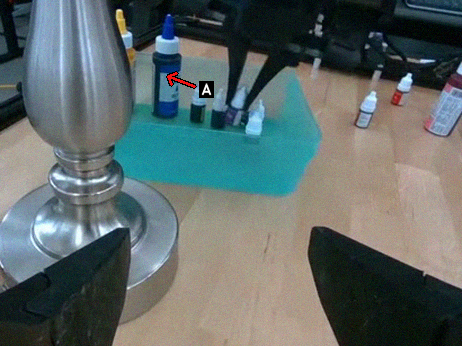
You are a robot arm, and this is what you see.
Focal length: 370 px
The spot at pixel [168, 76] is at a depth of 43.0 centimeters.
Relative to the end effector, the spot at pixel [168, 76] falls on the left.
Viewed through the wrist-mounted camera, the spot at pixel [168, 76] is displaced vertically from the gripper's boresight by 2.6 centimeters up.
